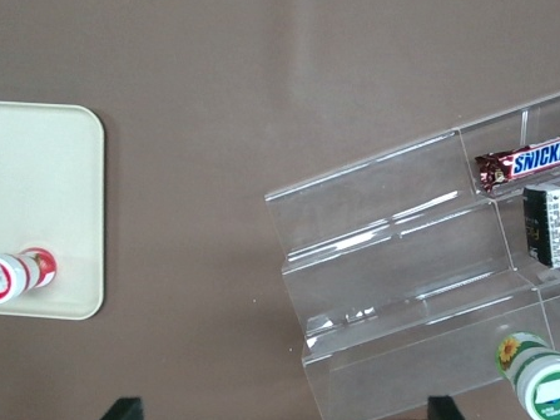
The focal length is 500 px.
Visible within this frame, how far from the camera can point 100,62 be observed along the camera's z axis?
1.984 ft

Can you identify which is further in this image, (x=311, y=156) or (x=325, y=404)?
(x=311, y=156)

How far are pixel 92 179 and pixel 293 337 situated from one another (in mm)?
309

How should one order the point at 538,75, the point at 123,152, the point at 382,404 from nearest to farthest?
the point at 382,404 → the point at 538,75 → the point at 123,152

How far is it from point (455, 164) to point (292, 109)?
198 millimetres

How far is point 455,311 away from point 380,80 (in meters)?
0.27

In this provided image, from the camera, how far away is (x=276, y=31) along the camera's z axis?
0.57 metres

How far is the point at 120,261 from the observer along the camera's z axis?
626mm

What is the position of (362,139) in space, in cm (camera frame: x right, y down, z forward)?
(9.5, -8.1, 57.1)

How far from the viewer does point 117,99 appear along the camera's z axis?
60.6cm

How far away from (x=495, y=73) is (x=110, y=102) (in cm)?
44.3

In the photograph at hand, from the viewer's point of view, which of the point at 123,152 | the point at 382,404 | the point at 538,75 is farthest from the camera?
the point at 123,152

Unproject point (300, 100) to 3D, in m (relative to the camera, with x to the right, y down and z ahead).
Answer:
(0.023, -0.125, 0.576)

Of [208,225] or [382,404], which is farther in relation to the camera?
[208,225]

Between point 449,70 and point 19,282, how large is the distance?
1.711 ft

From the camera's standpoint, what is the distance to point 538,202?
0.44 meters

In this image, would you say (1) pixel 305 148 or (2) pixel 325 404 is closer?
(2) pixel 325 404

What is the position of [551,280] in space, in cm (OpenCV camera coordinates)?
(26.7, 6.9, 46.9)

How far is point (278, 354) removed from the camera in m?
0.61

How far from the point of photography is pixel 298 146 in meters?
0.58

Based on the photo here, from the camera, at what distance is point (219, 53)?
1.912 feet

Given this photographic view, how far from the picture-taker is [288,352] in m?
0.61

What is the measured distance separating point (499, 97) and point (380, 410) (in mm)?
366
